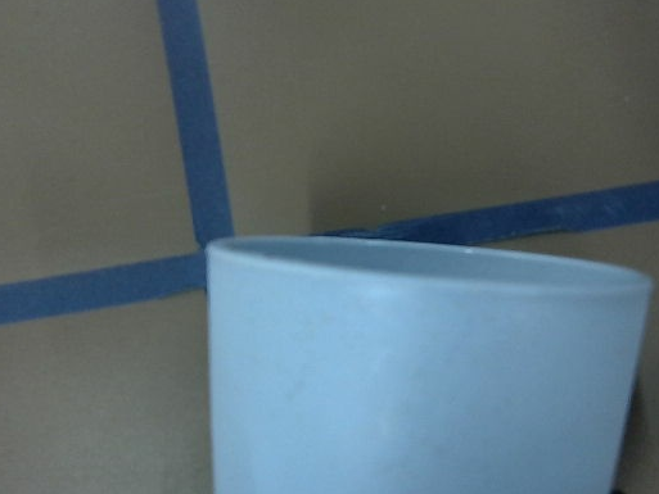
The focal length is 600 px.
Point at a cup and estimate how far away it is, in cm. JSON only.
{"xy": [421, 399], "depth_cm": 9.2}
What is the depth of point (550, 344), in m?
0.103
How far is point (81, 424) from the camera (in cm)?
15.7
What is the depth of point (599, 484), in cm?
12.2
